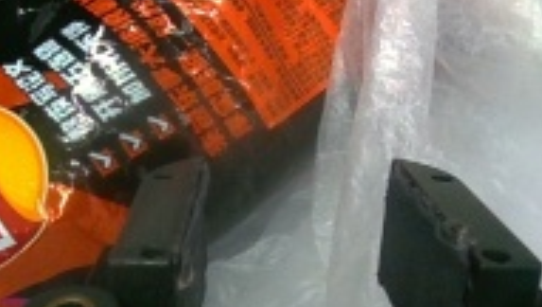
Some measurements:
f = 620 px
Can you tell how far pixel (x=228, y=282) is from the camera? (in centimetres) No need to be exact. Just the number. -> 18
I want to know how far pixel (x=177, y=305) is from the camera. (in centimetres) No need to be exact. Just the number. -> 7
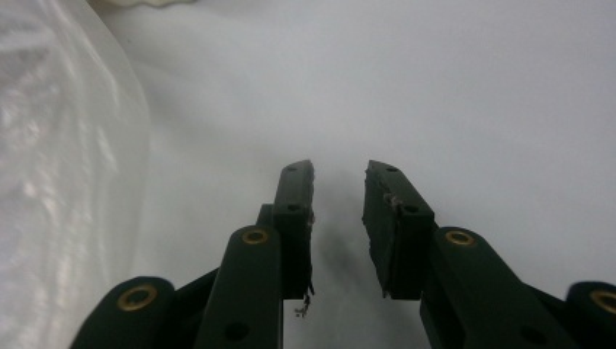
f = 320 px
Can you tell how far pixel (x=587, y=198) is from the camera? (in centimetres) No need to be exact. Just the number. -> 13
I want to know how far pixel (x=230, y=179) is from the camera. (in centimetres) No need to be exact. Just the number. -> 15
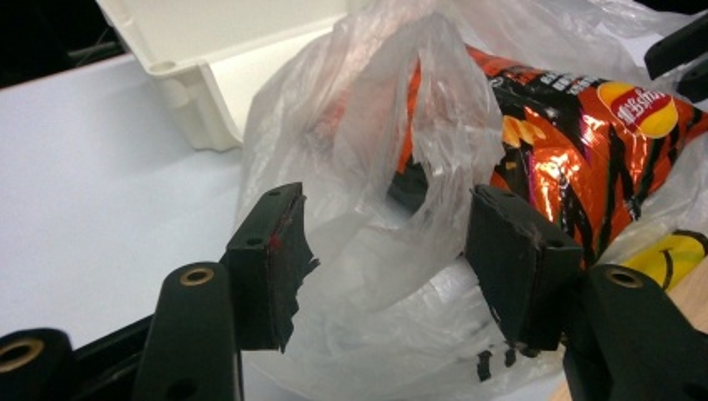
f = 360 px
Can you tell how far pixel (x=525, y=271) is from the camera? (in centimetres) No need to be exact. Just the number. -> 8
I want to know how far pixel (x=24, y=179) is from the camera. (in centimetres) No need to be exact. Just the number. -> 28
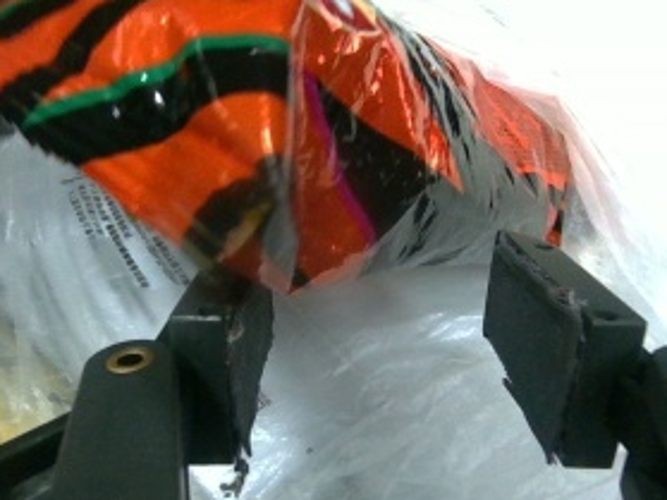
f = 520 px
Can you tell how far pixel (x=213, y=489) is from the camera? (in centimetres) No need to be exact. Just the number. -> 17
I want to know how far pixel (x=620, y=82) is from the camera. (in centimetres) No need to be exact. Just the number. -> 36
